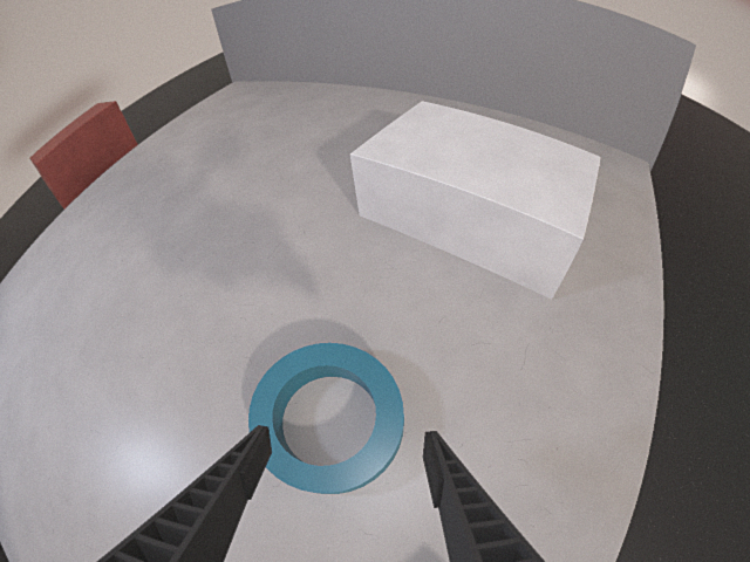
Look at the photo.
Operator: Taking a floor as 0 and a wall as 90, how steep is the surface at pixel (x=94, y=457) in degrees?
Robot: 0
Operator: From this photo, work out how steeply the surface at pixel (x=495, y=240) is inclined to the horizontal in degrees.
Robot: 90
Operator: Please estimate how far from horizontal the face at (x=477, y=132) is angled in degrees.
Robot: 0
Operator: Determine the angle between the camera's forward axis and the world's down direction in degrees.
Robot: 37
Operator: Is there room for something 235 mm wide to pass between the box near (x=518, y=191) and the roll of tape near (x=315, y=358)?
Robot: Nope
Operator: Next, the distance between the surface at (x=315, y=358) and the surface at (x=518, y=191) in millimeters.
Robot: 214
